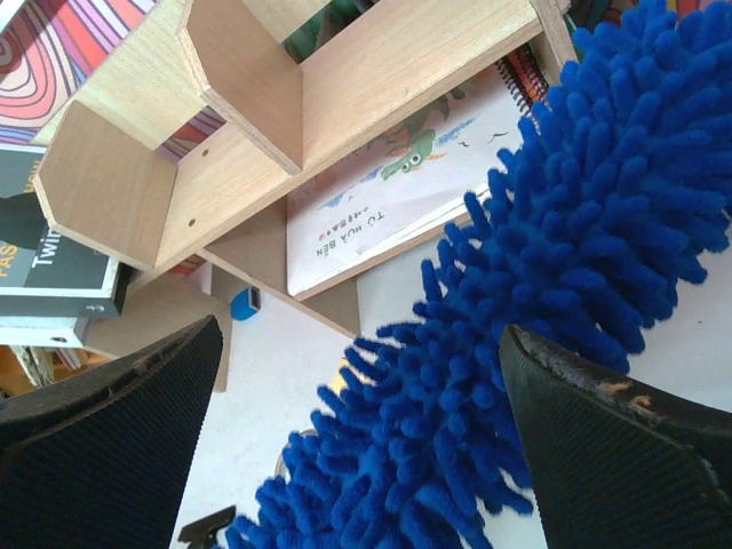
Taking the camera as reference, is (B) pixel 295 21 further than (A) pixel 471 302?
Yes

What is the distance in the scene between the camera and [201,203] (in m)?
0.419

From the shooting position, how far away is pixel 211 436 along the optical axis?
655 millimetres

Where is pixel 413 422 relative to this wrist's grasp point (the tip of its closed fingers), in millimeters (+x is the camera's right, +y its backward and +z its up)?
(19, -16, -35)

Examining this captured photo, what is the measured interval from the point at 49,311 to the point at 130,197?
4.90 inches

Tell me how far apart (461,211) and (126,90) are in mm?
327

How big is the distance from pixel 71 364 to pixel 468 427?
82.6 centimetres

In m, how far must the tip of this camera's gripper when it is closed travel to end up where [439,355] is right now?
0.037

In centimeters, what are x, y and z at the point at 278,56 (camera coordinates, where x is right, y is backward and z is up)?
(-7.3, -38.1, 18.9)

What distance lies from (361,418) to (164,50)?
36.9cm

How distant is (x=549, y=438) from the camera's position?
0.112 metres

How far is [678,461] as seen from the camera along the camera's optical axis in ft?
0.218

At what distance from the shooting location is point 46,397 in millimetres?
82

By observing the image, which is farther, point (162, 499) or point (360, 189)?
point (360, 189)

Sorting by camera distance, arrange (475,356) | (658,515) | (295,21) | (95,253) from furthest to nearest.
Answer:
(95,253) → (295,21) → (475,356) → (658,515)

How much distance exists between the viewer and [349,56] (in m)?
0.371

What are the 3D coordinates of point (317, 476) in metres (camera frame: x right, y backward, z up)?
(-0.020, -0.188, -0.082)

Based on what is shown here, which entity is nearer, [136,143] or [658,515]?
[658,515]

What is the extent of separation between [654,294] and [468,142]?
27.7 centimetres

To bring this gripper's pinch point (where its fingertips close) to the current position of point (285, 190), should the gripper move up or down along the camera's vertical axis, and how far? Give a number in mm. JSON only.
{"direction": "up", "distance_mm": 87}

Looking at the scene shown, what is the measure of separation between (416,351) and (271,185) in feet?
0.735

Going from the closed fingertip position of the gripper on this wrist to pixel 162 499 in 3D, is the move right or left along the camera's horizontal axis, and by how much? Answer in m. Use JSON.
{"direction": "left", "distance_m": 0.047}

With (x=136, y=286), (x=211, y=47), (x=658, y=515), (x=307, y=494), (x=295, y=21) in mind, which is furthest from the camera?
(x=136, y=286)

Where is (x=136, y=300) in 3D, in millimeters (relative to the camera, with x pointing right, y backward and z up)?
(-311, -613, -28)

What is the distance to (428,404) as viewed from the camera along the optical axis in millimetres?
167

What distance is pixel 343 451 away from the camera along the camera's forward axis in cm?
18.4

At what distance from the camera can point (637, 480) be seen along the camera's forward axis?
7.6 centimetres
